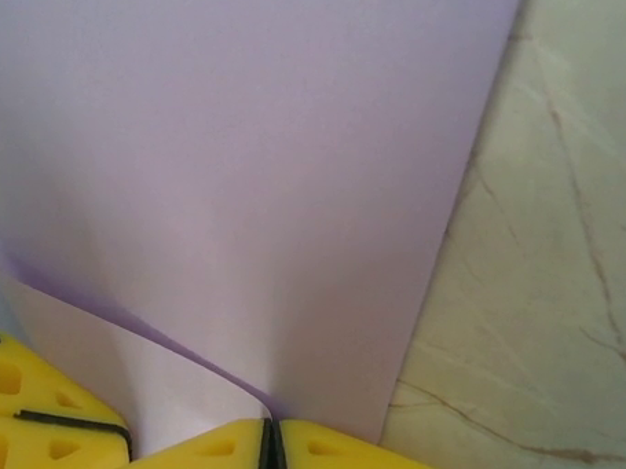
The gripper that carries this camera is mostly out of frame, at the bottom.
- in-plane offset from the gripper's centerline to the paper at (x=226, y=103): 0.3 inches to the left, 2.2 inches up
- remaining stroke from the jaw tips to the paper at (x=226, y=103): 0.4 inches
